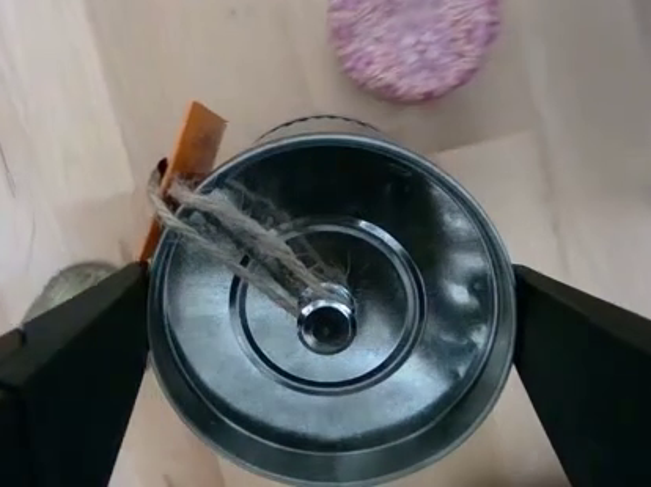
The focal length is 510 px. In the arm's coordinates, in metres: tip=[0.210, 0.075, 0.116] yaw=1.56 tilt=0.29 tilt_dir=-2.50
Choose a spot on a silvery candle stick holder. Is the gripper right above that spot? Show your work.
Silvery candle stick holder: pixel (324, 321)
Spot straight below the gripper: (332, 288)
Error right in the picture ≈ -0.001 m
Error up in the picture ≈ -0.004 m
Picture right, in the arm's axes = (cos(yaw), sin(yaw)) = (cos(1.56), sin(1.56)) = (0.011, 1.000)
Picture up, in the arm's axes = (-sin(yaw), cos(yaw)) = (-1.000, 0.011)
Move = error right × picture right + error up × picture up = -0.001 × (0.011, 1.000) + (-0.004) × (-1.000, 0.011) = (0.004, -0.001) m
Goal = tip + move = (0.210, 0.075) + (0.004, -0.001) = (0.214, 0.074) m
Distance to move = √(0.004² + (-0.001)²) = 0.004 m
Lined up (within 0.02 m)? 0.004 < 0.02, so yes
